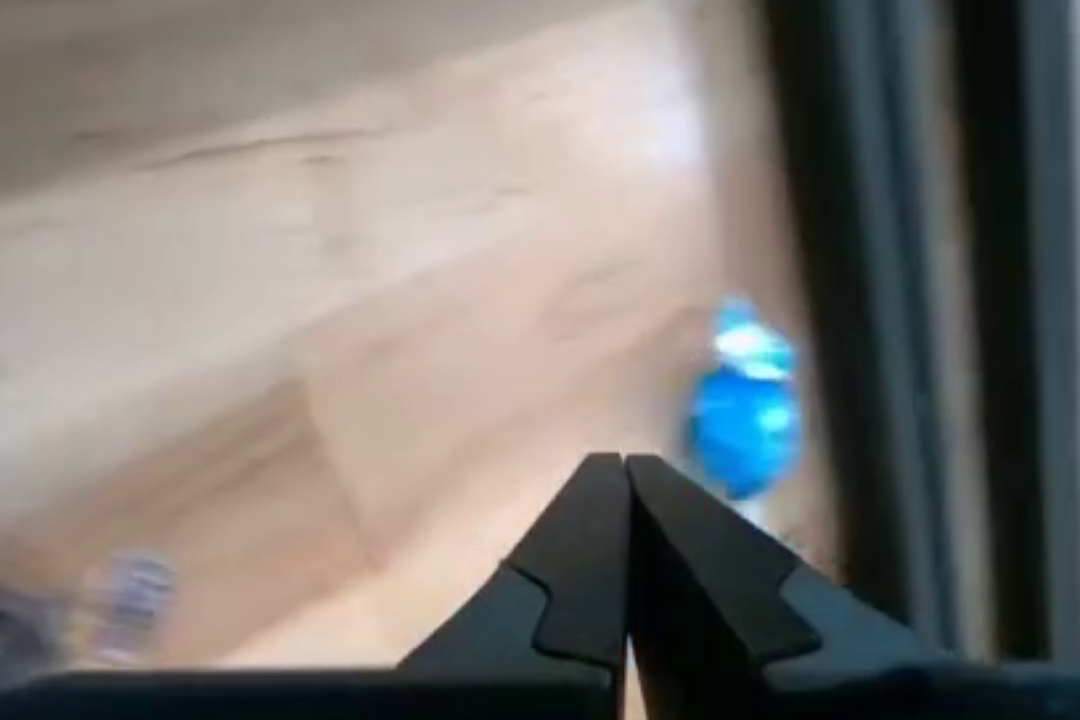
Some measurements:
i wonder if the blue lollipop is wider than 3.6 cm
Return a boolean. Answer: false
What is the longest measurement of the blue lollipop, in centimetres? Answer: 3.9 cm
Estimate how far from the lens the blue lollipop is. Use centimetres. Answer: 16.4 cm
